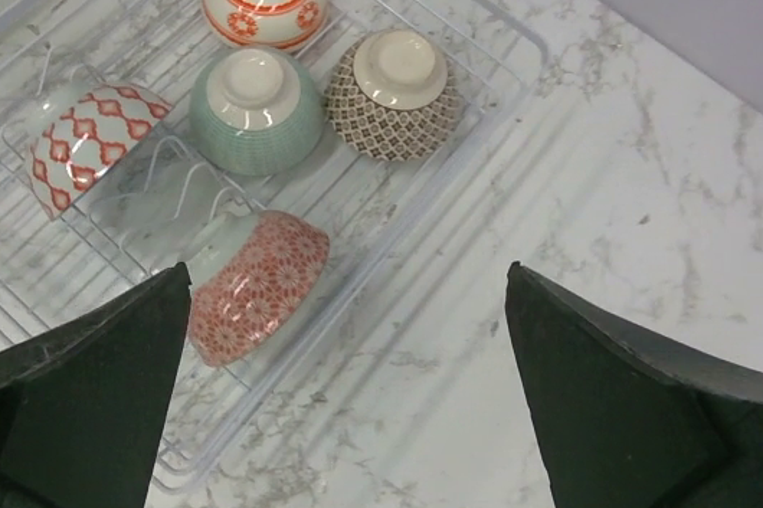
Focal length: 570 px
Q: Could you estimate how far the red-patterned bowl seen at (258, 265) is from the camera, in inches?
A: 13.0
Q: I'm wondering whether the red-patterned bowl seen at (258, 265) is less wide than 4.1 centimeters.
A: No
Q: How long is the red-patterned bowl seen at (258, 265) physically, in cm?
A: 10.3
